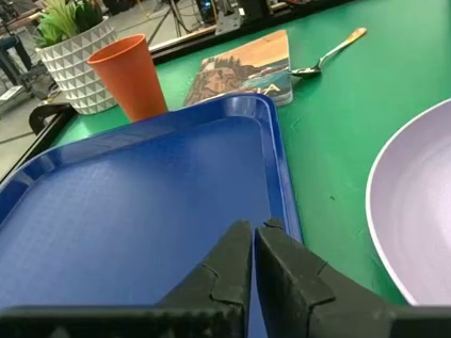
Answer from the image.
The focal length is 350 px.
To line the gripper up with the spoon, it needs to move 11 cm to the right.
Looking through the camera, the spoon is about 48 cm away.
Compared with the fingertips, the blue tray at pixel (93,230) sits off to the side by 14 cm to the left.
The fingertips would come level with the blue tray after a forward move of 22 cm.
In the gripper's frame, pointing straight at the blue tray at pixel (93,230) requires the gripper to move down.
